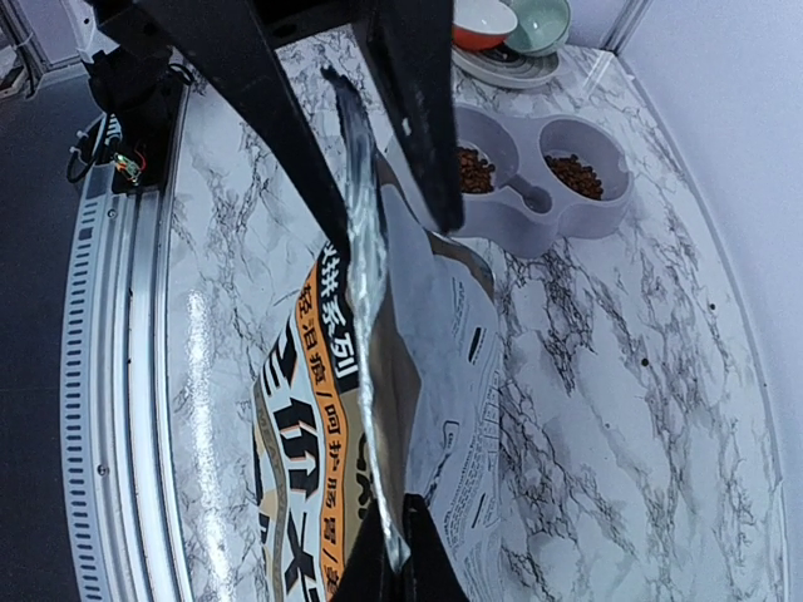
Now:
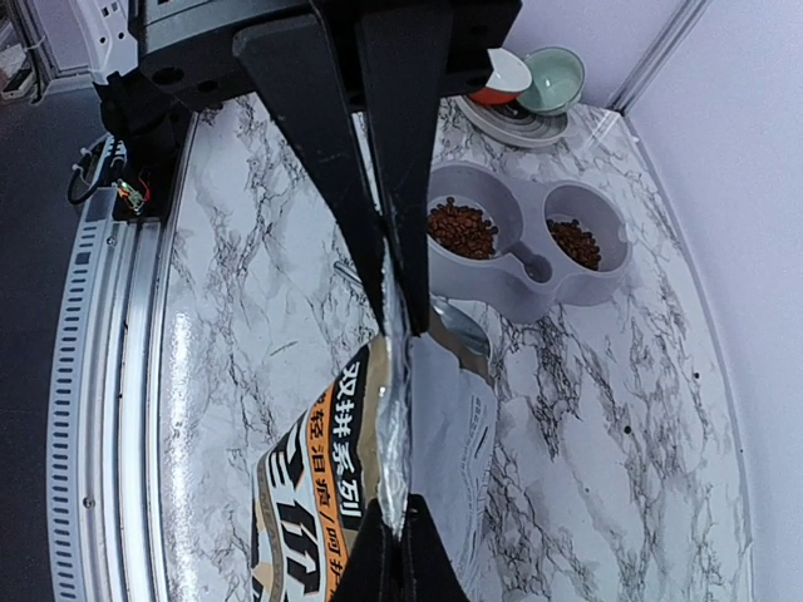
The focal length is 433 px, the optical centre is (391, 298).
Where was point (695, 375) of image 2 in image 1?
[711, 306]
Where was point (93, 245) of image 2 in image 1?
[95, 219]
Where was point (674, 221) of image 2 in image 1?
[677, 154]
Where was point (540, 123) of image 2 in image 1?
[530, 65]
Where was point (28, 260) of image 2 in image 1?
[33, 243]
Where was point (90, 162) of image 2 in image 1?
[87, 143]
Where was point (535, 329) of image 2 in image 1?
[540, 263]
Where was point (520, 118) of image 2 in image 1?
[510, 61]
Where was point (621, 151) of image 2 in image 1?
[617, 88]
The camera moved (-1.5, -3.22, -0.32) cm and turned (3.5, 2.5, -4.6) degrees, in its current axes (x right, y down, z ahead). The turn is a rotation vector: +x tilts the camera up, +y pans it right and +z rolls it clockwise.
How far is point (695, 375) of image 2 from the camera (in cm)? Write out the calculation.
Match in image 1: (711, 306)
Lens distortion: too large to triangulate
Depth by eye ≈ 48.2 cm
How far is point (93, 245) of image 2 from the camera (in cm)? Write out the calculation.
Match in image 1: (95, 219)
Lens distortion: too large to triangulate
Depth by eye ≈ 40.2 cm
